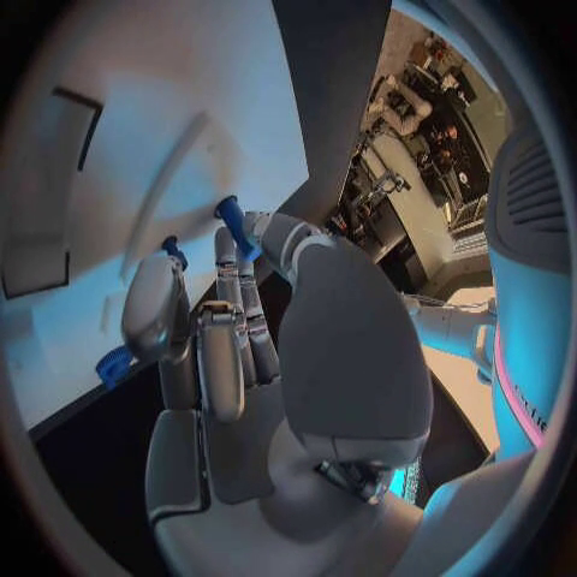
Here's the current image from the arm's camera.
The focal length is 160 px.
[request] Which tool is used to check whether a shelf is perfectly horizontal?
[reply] A spirit level
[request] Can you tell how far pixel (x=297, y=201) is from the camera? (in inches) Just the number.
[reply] 9.8
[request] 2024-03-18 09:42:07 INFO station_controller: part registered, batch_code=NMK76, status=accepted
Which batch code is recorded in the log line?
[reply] NMK76
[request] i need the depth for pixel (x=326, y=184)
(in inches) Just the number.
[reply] 11.0
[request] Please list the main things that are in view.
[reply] Robotic hand, blue pieces, pale panel, cluttered background
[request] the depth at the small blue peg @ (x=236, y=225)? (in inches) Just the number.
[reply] 4.5
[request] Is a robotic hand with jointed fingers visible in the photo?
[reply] Yes, a robotic hand with jointed fingers is visible.
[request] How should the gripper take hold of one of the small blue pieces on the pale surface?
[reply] It should close its fingertips gently around the piece and avoid scraping the surface behind it.
